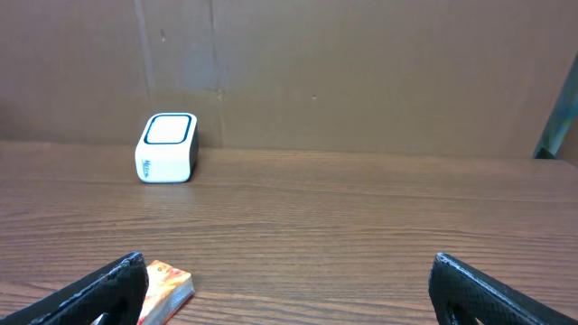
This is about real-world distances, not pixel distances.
How far is pixel [317, 271] to pixel [29, 143]?
711 mm
Depth to pixel [256, 167], please.
568 mm
What depth would a depth sensor at the camera report for pixel [118, 198]?
462 mm
At what distance from the camera does pixel [228, 112] appear?
616 mm
Would pixel [376, 66] be farther from the viewpoint than pixel [29, 143]?
No
Which of pixel [385, 38] or pixel [317, 271] is the shorter distance from the camera?
Pixel [317, 271]
